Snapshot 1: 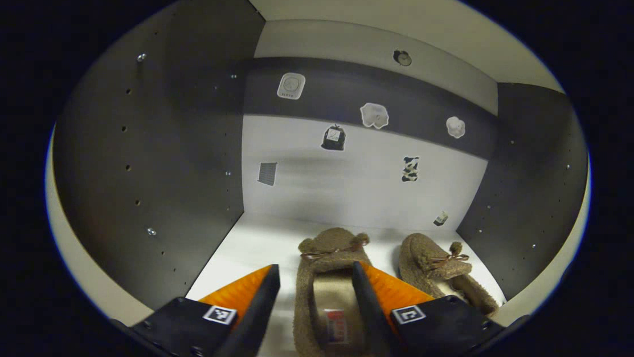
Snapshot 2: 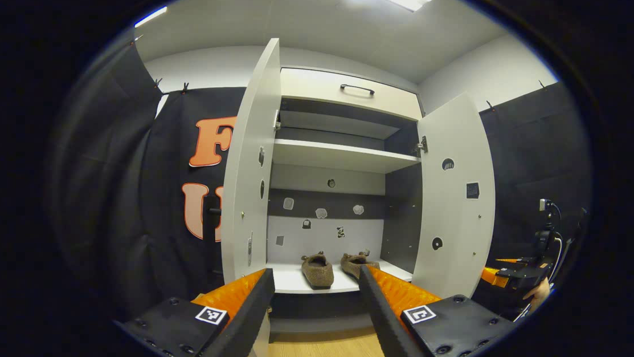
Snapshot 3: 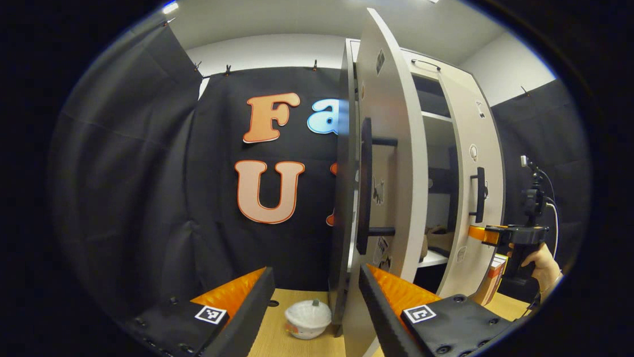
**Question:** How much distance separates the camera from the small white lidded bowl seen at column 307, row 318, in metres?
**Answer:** ~0.338 metres

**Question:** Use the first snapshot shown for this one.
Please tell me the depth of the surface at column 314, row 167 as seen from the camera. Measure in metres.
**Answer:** ~0.304 metres

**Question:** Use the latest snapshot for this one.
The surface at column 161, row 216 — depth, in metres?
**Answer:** ~0.516 metres

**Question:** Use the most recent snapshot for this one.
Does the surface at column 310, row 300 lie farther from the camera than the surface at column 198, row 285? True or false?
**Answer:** false

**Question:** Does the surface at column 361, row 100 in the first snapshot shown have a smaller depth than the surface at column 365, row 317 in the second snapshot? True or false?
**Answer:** true

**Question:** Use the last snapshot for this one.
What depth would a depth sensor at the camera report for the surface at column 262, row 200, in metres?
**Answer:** ~0.774 metres

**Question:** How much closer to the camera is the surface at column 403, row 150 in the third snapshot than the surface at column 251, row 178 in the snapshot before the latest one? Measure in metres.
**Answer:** 0.109 metres

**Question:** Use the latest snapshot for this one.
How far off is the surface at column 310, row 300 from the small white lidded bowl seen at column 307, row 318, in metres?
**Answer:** ~0.067 metres

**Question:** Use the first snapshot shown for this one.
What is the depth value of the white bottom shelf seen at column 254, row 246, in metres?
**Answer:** ~0.273 metres

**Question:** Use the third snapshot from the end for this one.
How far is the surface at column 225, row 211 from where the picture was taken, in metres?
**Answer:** ~0.267 metres

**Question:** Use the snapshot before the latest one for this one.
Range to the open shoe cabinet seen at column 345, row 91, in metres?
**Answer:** ~0.517 metres

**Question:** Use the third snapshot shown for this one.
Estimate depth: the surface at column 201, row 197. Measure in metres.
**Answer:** ~0.724 metres

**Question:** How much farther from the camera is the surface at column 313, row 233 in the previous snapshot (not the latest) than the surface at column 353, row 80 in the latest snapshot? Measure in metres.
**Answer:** 0.297 metres

